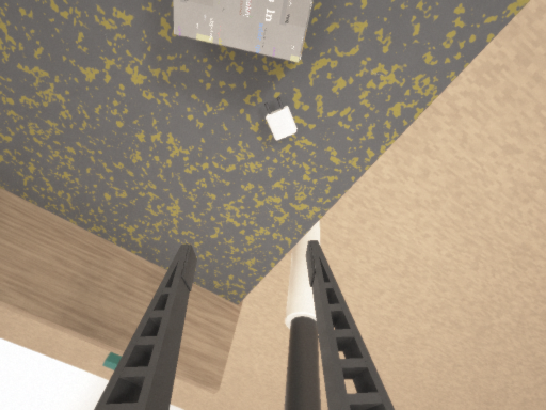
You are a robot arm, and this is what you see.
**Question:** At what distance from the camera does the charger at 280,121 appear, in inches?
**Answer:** Looks like 14.0 inches.

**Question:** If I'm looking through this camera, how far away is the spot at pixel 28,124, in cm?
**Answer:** Its depth is about 43.6 centimetres.

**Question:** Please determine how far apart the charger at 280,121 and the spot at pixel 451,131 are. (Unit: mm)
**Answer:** I'd say 1191 millimetres.

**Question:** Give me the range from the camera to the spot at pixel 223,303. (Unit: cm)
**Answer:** The spot at pixel 223,303 sits about 61.4 centimetres away.

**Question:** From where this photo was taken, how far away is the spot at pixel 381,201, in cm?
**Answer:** The spot at pixel 381,201 sits about 143.0 centimetres away.

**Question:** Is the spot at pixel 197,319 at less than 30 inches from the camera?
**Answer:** yes

